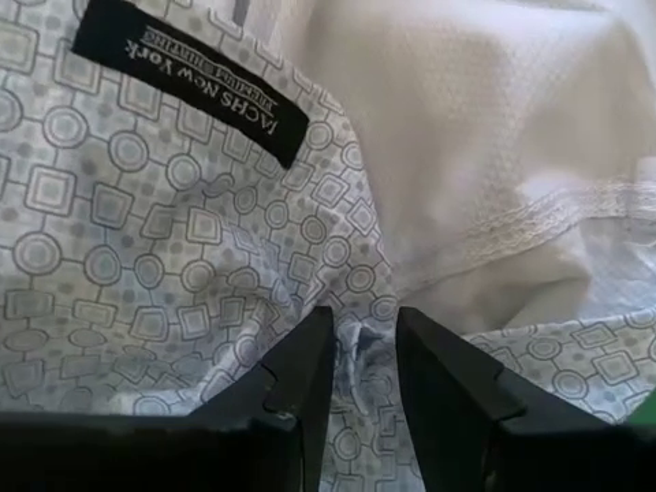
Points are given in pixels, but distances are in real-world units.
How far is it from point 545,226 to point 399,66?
0.054 meters

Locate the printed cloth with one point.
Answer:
(362, 340)

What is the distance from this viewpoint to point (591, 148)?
0.386ft

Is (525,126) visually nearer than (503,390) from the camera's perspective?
No

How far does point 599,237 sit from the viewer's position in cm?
11.6

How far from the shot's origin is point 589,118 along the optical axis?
0.117 m

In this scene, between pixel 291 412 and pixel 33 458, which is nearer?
pixel 33 458

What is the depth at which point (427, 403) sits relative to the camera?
81 millimetres

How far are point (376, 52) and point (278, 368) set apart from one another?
0.268 ft

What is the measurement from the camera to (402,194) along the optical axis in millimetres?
117

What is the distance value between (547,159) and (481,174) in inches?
0.71

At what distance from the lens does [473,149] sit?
0.369 ft

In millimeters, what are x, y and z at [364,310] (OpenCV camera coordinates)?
(9, 16, 111)

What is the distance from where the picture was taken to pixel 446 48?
0.110 m

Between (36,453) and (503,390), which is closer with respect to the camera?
(36,453)

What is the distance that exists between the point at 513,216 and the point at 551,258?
0.014m

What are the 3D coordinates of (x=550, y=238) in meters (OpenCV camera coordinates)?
(0.054, -0.002, 0.110)

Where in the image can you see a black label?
[197,82]

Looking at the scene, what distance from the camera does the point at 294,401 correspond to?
0.061m
